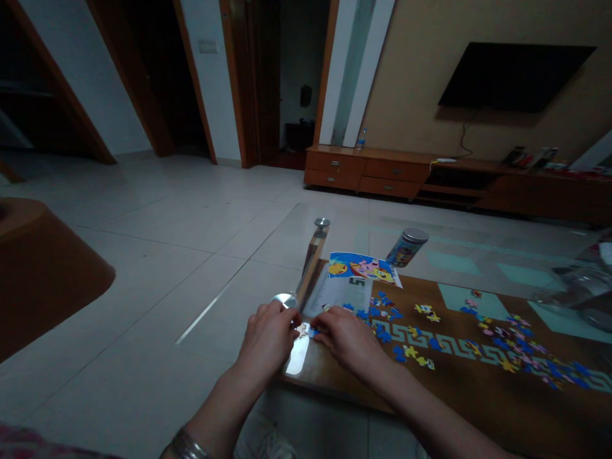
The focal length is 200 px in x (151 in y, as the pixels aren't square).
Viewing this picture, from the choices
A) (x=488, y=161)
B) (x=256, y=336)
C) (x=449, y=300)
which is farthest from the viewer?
(x=488, y=161)

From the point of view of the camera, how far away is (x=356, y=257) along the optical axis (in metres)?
0.483

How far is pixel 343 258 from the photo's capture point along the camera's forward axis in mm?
477

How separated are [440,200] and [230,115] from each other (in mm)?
2169

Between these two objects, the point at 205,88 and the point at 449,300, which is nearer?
the point at 449,300

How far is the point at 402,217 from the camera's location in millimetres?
1439

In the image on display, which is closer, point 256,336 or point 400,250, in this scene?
point 256,336

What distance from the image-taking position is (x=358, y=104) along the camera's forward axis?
150.9cm

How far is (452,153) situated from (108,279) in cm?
243.5

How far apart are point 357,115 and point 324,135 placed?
32.2 cm

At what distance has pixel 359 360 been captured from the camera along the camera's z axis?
23.0cm

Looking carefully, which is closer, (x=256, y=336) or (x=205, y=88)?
(x=256, y=336)

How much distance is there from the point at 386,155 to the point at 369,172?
0.287m

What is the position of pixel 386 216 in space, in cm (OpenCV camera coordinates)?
(58.9, -12.5, 144.7)

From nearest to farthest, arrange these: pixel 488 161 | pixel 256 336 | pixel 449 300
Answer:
pixel 256 336, pixel 449 300, pixel 488 161

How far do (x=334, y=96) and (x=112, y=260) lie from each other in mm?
2012

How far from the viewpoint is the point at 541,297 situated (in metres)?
0.431

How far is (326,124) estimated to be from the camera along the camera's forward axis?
1.642m

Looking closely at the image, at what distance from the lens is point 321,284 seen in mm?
779

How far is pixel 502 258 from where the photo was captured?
0.543 meters

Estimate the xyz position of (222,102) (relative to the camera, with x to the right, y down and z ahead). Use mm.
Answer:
(-759, -1529, 1790)

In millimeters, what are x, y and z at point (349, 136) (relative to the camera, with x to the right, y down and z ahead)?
(375, -1065, 1690)

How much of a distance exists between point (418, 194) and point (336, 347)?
174.4 centimetres
